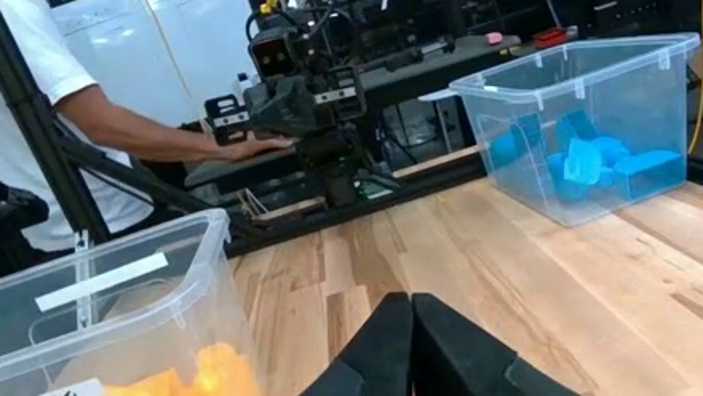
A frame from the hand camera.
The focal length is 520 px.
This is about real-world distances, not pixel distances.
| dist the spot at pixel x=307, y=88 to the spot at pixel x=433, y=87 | 58.2cm |
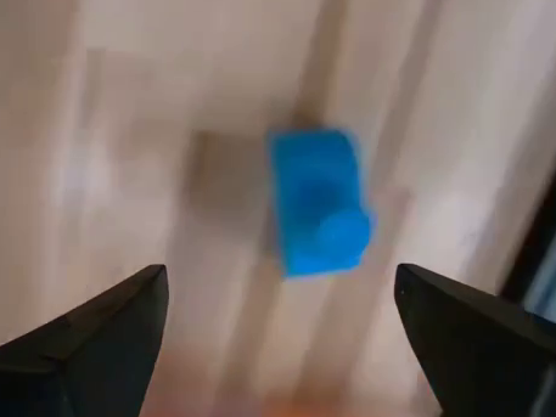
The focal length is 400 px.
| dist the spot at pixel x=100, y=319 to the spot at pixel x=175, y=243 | 12.1cm |
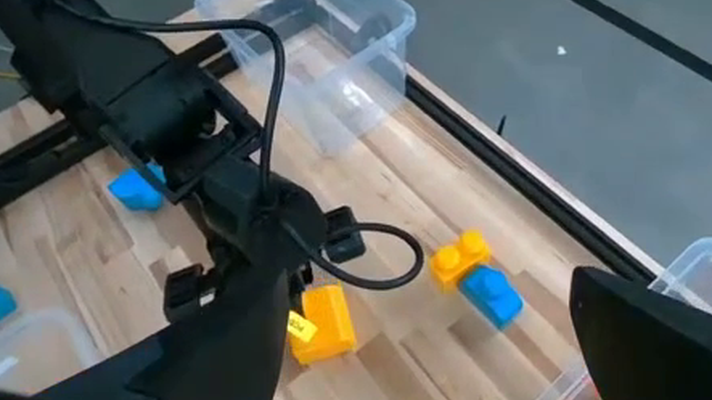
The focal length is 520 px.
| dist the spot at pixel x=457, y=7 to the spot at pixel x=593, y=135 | 81.4cm |
